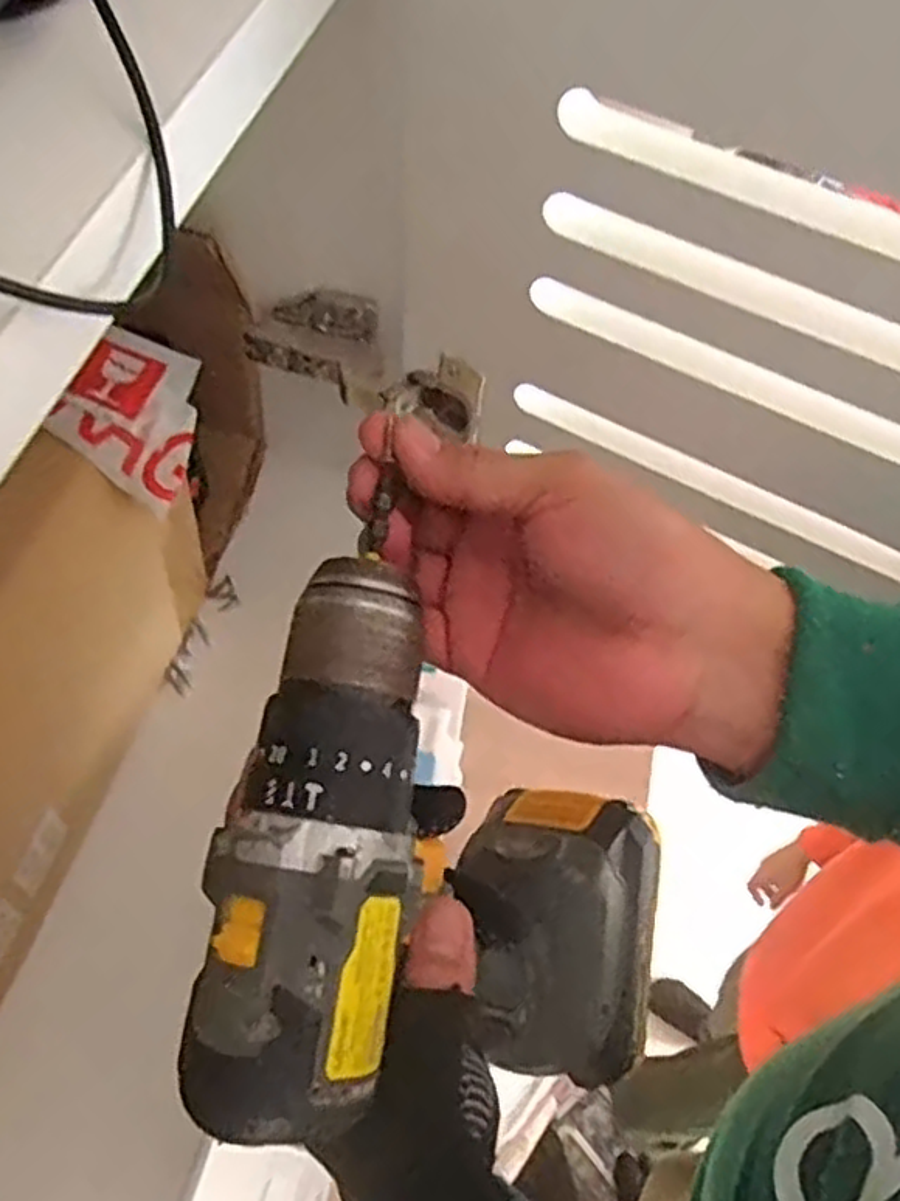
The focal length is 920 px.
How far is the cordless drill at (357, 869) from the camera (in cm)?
32.5
